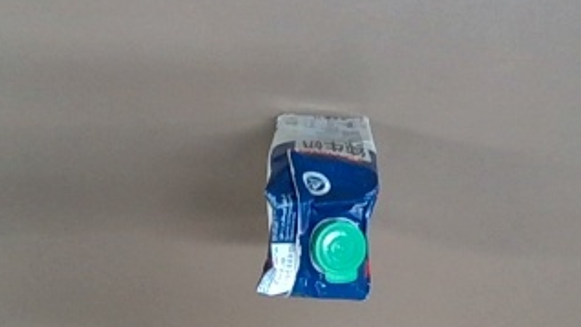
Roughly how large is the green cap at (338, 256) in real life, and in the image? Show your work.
Actual size ≈ 3.6 cm
Opposite edges: (338, 218), (338, 282)
Size in pixels = 282 - 218 = 64 px
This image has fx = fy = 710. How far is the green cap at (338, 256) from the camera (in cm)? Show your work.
Depth = focal length · actual size / size in pixels = 710 · 3.6 / 64 = 39.9 cm
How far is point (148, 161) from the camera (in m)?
0.593
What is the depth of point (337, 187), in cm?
41.3
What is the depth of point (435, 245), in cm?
60.9
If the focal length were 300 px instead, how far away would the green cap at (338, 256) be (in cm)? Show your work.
Depth = focal length · actual size / size in pixels = 300 · 3.6 / 64 = 16.9 cm
